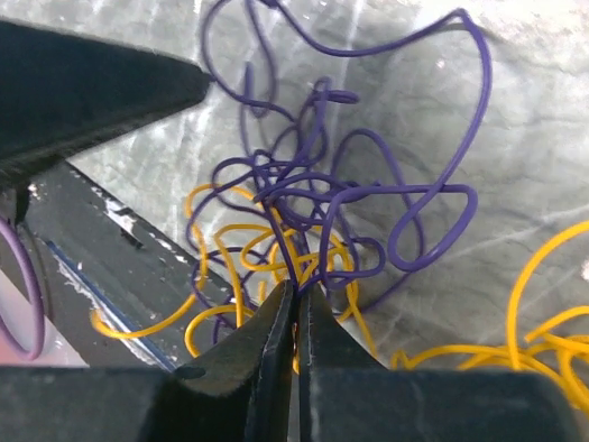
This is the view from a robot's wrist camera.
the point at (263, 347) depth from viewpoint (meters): 0.089
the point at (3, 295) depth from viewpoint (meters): 0.383
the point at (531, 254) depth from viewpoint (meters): 0.113
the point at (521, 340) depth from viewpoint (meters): 0.116
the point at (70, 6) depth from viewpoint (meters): 0.257
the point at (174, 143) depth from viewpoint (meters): 0.209
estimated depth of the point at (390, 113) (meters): 0.135
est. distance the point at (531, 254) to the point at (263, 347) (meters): 0.075
